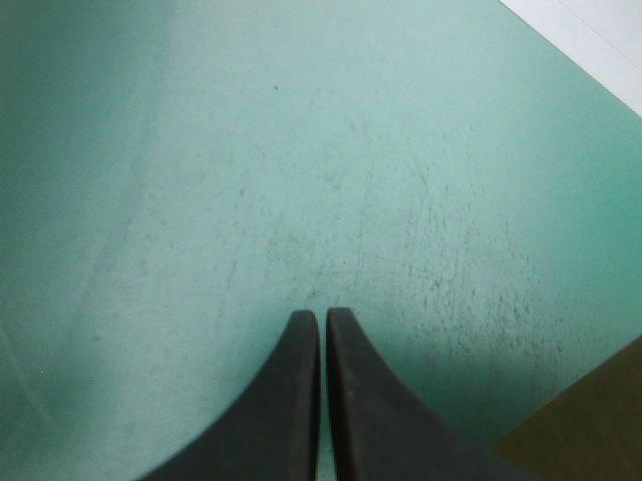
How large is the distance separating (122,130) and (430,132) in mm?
259

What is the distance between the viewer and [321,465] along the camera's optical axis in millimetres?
290

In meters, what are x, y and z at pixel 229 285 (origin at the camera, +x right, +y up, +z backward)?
(-0.052, -0.041, -0.292)

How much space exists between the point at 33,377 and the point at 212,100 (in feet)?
0.607

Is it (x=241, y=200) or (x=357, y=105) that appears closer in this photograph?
(x=241, y=200)

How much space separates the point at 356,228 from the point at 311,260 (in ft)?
0.156

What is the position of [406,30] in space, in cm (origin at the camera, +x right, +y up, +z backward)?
(8.2, 16.9, -45.5)

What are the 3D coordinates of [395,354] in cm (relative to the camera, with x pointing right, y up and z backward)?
(5.4, -9.6, -34.4)

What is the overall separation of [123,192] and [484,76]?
0.380 metres

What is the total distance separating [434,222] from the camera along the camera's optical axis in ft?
1.323

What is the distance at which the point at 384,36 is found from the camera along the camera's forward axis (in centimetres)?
43.5

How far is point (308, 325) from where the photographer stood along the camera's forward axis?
0.349ft

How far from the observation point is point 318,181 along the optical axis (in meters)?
0.350

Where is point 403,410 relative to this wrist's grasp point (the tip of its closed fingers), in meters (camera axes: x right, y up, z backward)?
(0.011, 0.002, 0.045)

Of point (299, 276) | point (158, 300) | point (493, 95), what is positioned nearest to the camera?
point (158, 300)

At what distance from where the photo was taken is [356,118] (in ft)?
1.274

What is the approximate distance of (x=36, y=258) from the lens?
0.242m

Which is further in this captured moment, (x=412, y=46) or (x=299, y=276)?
(x=412, y=46)

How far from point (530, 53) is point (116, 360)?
533mm

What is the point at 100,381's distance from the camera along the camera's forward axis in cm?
24.2

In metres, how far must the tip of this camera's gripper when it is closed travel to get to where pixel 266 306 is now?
0.185

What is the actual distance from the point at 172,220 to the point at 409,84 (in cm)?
25.3

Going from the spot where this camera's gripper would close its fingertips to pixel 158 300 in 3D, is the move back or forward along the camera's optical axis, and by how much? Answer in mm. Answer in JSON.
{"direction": "forward", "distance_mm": 147}

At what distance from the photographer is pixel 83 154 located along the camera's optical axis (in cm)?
26.7

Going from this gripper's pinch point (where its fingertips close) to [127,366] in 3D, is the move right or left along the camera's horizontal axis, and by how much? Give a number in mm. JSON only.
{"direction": "left", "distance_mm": 96}

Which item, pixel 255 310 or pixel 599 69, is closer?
pixel 255 310

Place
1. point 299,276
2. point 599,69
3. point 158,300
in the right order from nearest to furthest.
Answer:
point 158,300 < point 299,276 < point 599,69
